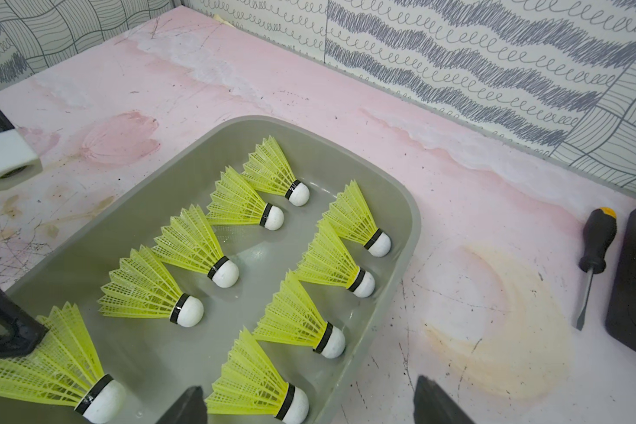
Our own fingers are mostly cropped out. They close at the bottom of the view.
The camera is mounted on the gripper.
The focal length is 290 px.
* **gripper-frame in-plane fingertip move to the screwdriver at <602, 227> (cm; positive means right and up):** [33.1, -5.3]
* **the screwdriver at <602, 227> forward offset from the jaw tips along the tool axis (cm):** 23.7
